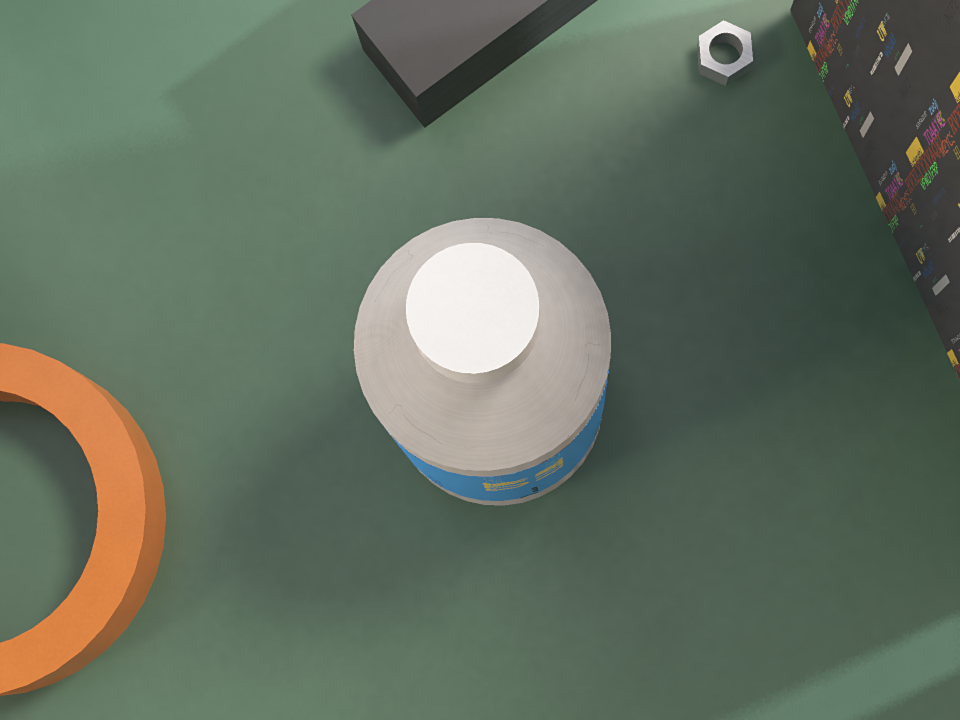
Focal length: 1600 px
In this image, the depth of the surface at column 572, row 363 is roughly 38.4cm.
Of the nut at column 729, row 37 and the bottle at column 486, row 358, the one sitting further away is the nut.
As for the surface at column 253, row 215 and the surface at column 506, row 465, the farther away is the surface at column 253, row 215.
